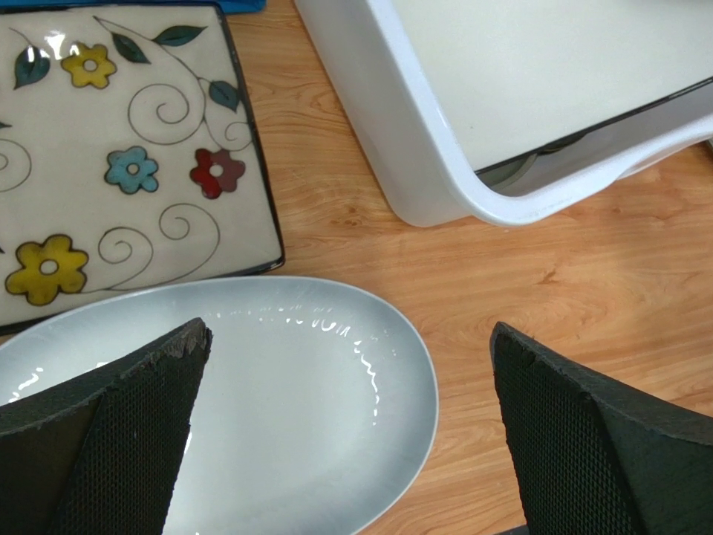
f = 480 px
Query: From where the camera sits, does point (x=189, y=511) lie nearer than point (x=399, y=89)? True or false?
Result: false
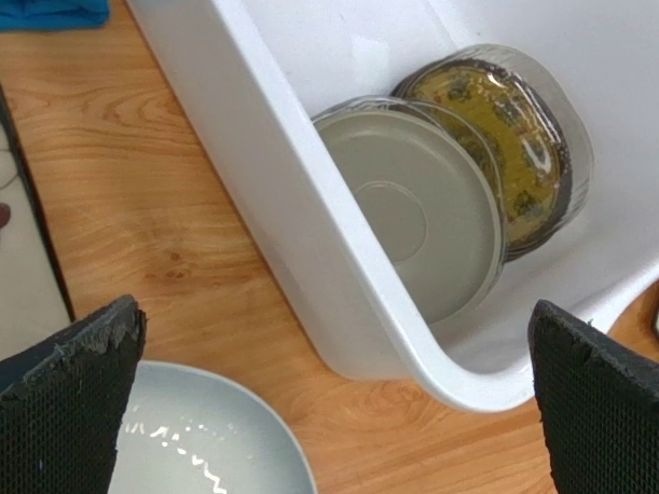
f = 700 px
Query: From where the camera sits, does point (x=8, y=486) lie nearer than point (x=380, y=394)? True or false?
Result: true
